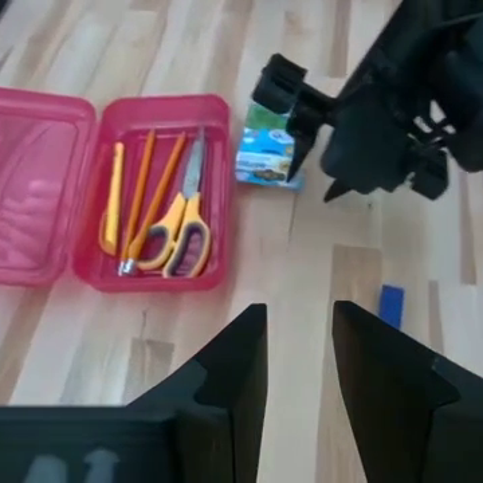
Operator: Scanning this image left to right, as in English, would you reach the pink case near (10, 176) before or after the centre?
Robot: before
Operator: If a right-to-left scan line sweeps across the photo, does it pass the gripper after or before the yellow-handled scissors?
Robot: before
